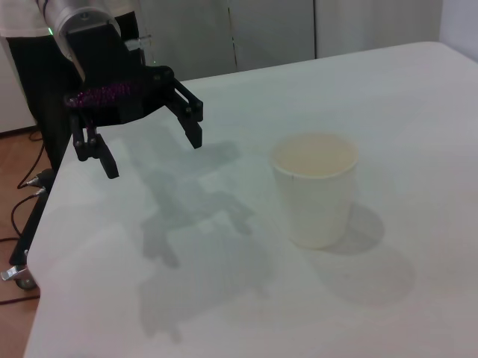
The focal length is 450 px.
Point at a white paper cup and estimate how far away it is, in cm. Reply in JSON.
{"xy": [314, 164], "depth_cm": 38.6}
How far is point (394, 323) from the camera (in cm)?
33.0
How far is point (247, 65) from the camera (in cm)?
135.3
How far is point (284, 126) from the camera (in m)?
0.589
